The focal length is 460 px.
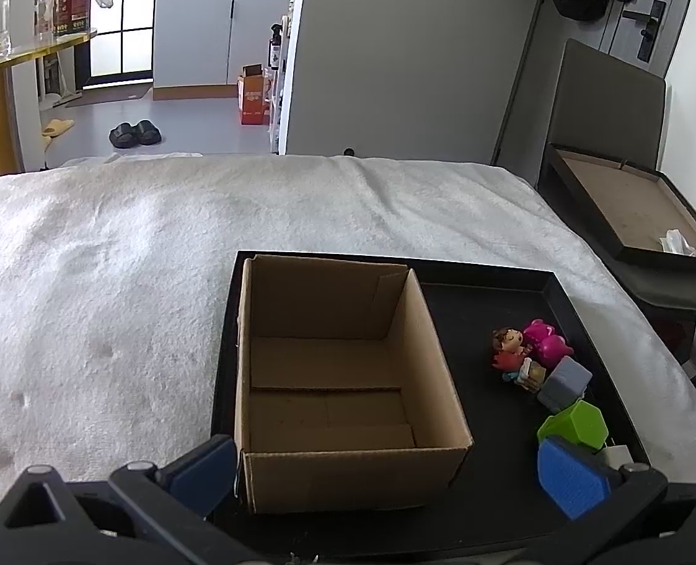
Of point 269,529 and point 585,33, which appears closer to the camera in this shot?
point 269,529

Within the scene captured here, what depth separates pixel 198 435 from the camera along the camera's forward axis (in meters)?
0.357

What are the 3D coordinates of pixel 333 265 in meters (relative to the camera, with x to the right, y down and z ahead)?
(-0.014, -0.016, 0.418)

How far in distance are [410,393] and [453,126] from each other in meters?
1.643

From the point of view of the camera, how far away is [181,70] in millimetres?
2513

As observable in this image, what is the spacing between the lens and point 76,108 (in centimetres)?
245.0

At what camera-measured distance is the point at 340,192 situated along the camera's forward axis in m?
0.763

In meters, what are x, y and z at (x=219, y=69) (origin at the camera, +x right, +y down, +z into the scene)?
(-0.801, -1.318, 2.551)

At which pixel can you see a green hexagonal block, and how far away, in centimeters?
(574, 424), 35.5 centimeters

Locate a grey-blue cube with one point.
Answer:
[565, 381]

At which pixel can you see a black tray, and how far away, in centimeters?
(494, 300), 56.0 centimeters

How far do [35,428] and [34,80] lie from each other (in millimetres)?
1838

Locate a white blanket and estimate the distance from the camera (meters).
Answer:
(85, 288), 0.495 meters

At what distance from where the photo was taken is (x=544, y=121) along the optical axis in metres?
1.577

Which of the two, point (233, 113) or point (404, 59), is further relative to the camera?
point (233, 113)

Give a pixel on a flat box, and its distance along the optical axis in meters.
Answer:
[630, 201], 0.891 meters

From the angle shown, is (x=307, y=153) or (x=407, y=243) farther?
(x=307, y=153)

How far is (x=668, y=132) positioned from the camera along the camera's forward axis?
0.985 m

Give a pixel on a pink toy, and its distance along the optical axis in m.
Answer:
(546, 341), 0.475 m

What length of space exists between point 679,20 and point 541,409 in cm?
118.0

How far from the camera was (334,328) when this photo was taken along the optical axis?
1.498ft

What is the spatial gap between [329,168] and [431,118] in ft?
3.621

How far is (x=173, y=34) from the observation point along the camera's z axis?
235.0 cm
